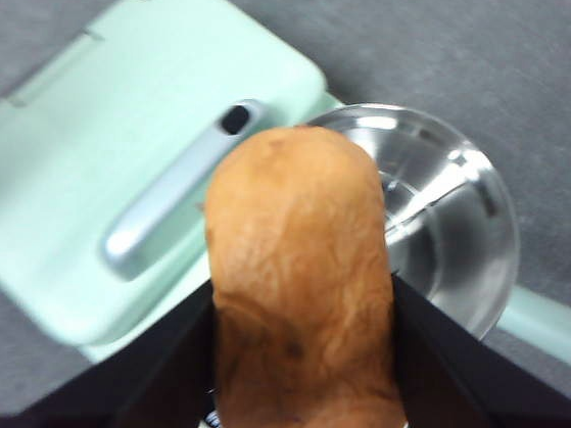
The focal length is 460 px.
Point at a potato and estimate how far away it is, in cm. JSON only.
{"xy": [301, 275], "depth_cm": 9.0}
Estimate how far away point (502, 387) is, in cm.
7.3
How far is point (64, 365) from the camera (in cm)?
35.8
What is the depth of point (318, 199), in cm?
9.3
